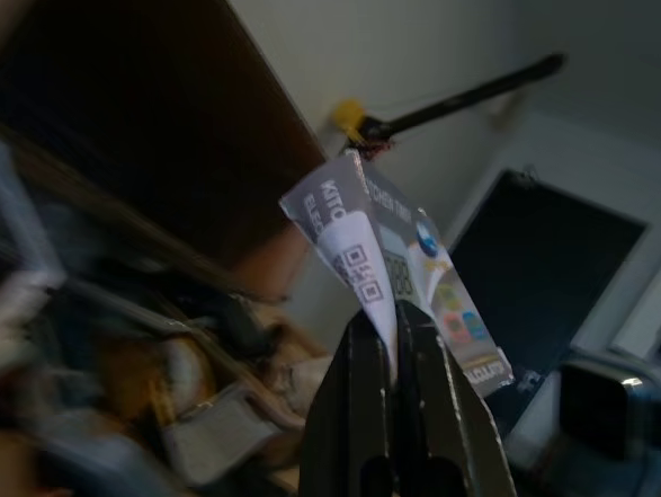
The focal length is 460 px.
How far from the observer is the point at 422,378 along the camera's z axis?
0.076m

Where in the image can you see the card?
(410,253)

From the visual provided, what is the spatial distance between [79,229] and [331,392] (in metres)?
0.262

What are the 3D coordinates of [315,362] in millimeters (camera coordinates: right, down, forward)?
(-17, 136, 547)

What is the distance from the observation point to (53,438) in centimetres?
20.0

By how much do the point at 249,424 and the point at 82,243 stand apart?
7.71 inches

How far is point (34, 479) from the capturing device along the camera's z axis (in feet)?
0.608

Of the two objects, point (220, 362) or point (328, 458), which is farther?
point (220, 362)

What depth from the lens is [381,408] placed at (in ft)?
0.232

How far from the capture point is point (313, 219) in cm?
10.4

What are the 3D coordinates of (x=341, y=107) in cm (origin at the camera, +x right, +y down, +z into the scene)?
(2.4, -29.5, 96.5)

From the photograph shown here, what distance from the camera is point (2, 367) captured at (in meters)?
0.216

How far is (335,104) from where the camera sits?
938 millimetres

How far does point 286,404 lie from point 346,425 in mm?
379

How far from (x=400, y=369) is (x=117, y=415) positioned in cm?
26.2

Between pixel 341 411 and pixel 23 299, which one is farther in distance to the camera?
pixel 23 299

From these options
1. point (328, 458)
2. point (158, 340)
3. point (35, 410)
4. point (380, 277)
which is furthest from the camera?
point (158, 340)

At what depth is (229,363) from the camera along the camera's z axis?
40.9 centimetres
